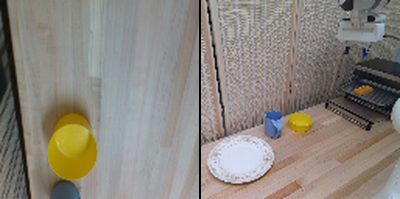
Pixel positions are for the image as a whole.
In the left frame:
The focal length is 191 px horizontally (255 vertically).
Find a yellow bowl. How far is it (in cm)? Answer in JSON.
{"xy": [72, 149], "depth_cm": 48.2}
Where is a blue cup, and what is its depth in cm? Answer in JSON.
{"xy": [64, 190], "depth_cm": 51.6}
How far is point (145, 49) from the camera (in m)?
0.39
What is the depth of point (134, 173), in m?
0.56
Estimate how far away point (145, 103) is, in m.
0.45
